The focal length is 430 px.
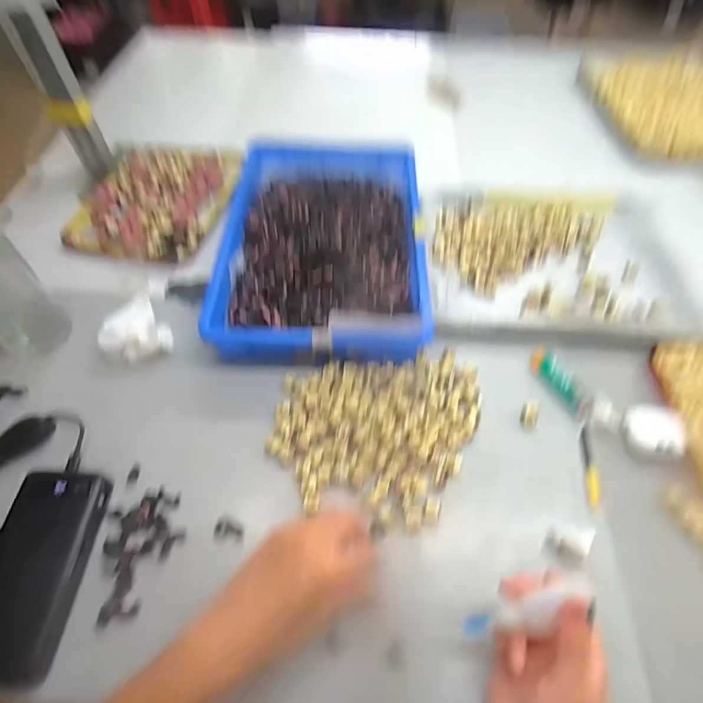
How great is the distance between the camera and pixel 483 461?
1.399 ft

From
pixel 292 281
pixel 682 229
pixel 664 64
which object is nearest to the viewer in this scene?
pixel 292 281

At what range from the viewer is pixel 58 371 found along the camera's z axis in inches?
18.59

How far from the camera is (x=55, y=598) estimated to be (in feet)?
1.115

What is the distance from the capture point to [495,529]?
389mm

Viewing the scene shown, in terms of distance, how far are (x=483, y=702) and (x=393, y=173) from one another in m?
0.608

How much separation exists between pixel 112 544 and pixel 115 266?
35.5 cm

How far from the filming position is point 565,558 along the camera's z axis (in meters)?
0.377

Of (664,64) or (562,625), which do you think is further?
(664,64)

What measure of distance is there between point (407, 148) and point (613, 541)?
21.96 inches

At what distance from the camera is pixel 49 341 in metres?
0.505

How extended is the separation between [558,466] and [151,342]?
452 millimetres

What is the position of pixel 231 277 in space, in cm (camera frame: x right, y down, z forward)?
(-14.2, -8.8, 50.4)

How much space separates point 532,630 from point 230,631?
206mm

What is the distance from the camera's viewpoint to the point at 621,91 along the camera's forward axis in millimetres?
839

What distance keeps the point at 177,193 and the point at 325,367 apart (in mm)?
379

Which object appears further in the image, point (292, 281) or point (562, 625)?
point (292, 281)

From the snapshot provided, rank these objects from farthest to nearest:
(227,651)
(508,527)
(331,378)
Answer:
1. (331,378)
2. (508,527)
3. (227,651)

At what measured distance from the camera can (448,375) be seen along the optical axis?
1.539ft

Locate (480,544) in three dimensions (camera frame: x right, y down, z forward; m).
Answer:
(0.115, 0.171, 0.379)

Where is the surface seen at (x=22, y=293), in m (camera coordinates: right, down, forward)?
(-0.345, -0.061, 0.446)

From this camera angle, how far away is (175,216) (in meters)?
0.599

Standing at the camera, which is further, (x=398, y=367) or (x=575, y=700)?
(x=398, y=367)
